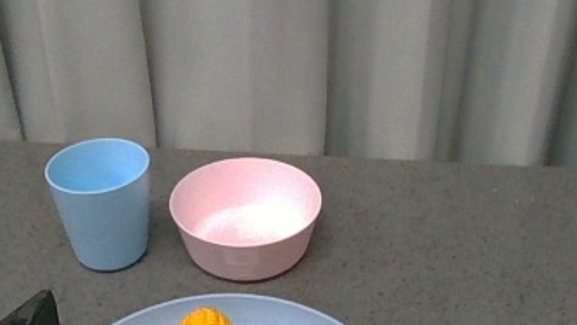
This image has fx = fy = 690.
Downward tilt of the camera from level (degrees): 32
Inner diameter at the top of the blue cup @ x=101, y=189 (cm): 7
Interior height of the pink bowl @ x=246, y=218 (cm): 4
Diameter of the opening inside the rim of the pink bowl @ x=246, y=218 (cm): 11
